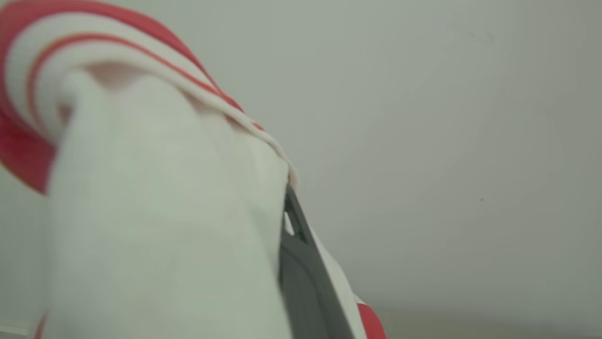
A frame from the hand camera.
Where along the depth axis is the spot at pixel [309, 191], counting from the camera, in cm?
62.8cm
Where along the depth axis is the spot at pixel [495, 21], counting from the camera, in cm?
60.5cm
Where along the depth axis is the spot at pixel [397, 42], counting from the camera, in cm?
58.8cm
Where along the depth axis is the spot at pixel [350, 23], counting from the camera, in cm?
56.6cm
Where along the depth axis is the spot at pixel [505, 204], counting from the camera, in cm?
70.2cm
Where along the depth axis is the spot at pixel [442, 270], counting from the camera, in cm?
72.2cm
